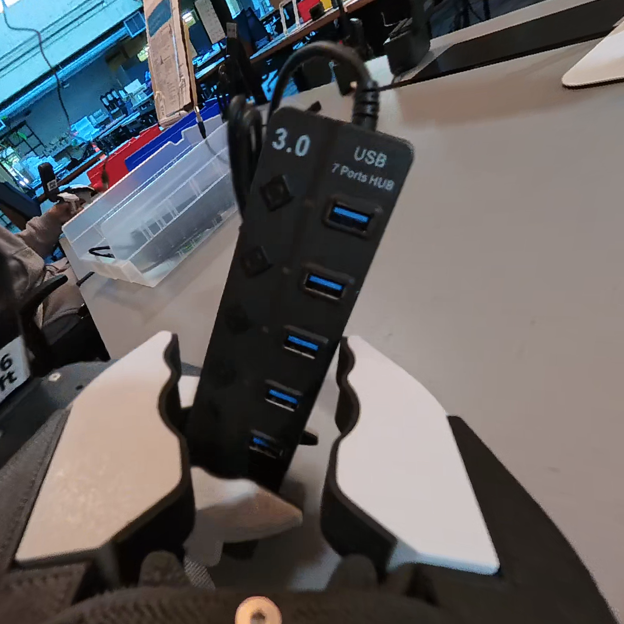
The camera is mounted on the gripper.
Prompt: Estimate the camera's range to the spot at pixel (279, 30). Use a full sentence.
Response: The camera is separated from the spot at pixel (279, 30) by 439.8 centimetres.

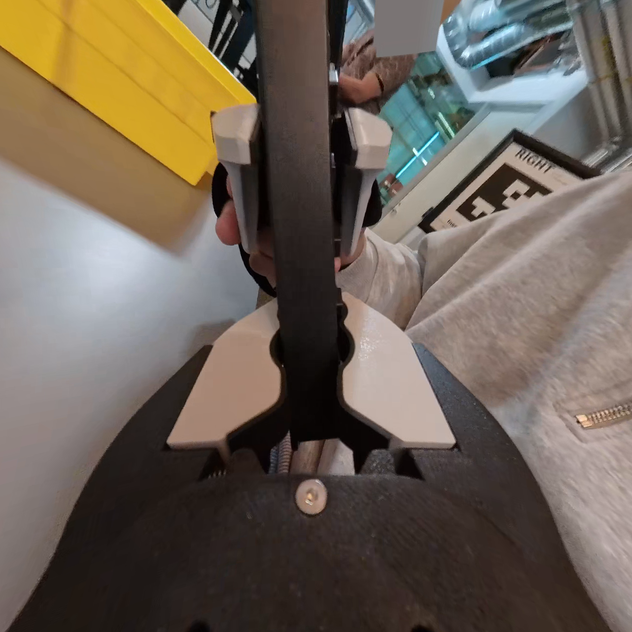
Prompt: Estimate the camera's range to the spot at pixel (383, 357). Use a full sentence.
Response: The camera is separated from the spot at pixel (383, 357) by 8.9 centimetres.

